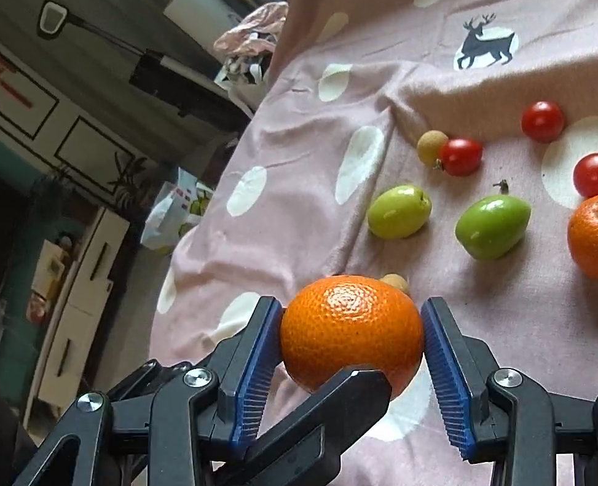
What's the distance to pixel 271,50 from the camera position? (Unit: mm)

677 millimetres.

Can you tell how far pixel 82,349 is from the camera? (Unit: mm)

1789 millimetres.

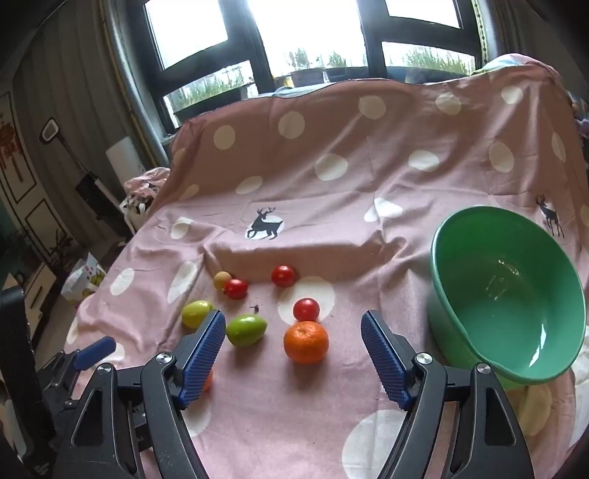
What's the distance to pixel 242,444 from the camera position? (Unit: mm)

150 millimetres.

Can you tell how far pixel 415,341 is from the camera? (Unit: mm)

164 millimetres.

